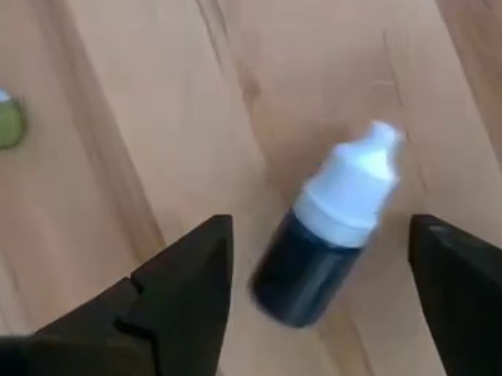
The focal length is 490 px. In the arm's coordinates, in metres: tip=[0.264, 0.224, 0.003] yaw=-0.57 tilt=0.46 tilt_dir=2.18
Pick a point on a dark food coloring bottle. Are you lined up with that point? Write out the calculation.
Dark food coloring bottle: pixel (322, 235)
Spot straight below the gripper: (326, 230)
Error right in the picture ≈ 0.002 m
Error up in the picture ≈ 0.001 m
Picture right, in the arm's axes = (cos(yaw), sin(yaw)) = (cos(-0.57), sin(-0.57)) = (0.842, -0.540)
Picture up, in the arm's axes = (-sin(yaw), cos(yaw)) = (0.540, 0.842)
Move = error right * picture right + error up * picture up = 0.002 * (0.842, -0.540) + 0.001 * (0.540, 0.842) = (0.002, 0.000) m
Target = tip + move = (0.264, 0.224) + (0.002, 0.000) = (0.266, 0.224) m
Length of the move = sqrt(0.002^2 + 0.000^2) = 0.002 m
Lined up (within 0.02 m)? 0.002 < 0.02, so yes
